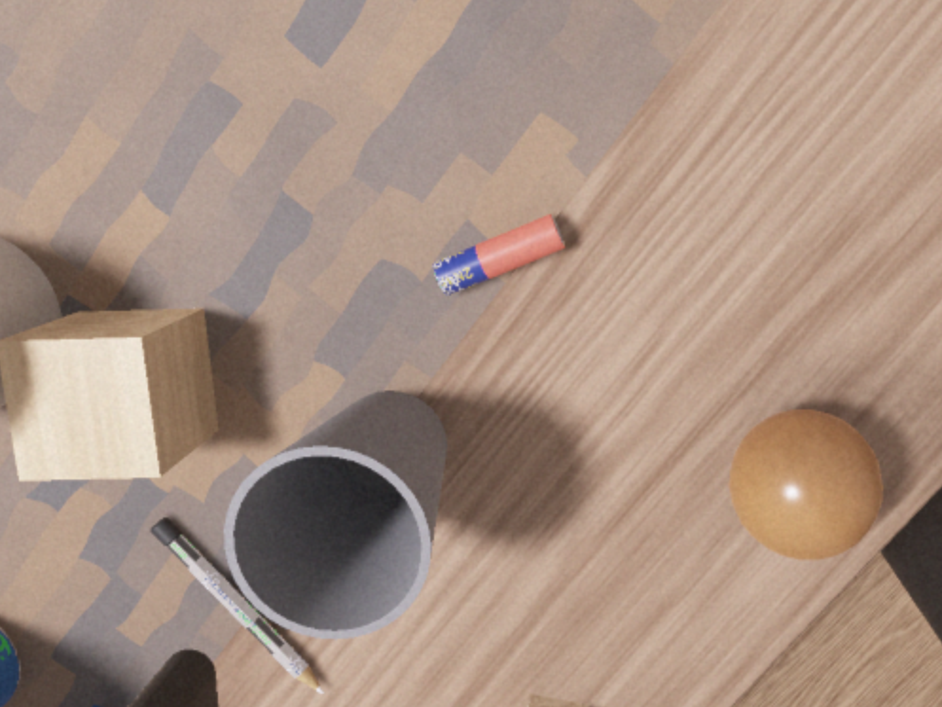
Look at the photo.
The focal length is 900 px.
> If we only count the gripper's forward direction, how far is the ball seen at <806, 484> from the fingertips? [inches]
Roughly 7.2 inches
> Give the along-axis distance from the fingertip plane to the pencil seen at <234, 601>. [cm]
Roughly 23.6 centimetres
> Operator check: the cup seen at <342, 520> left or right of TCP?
Left
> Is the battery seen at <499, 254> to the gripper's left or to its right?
Left
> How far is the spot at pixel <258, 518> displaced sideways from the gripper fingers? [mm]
Left 108 millimetres
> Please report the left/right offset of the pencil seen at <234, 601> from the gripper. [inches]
Left 5.8 inches
